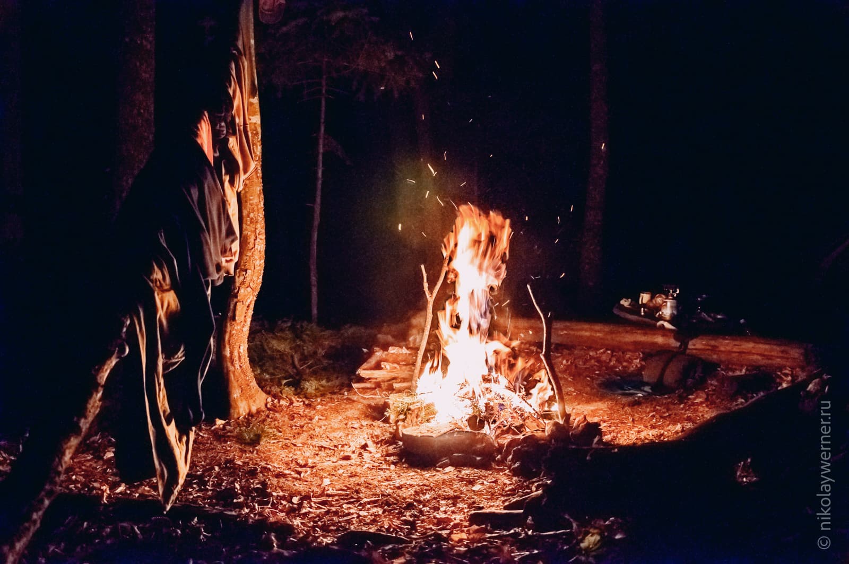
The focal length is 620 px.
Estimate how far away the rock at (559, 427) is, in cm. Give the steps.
Edges: (565, 414), (565, 443)
Physical size ≈ 28.0 cm
Size in pixels = 443 − 414 = 29 px
Depth = focal length × physical size / size in pixels = 620 × 28.0 / 29 = 598.6 cm
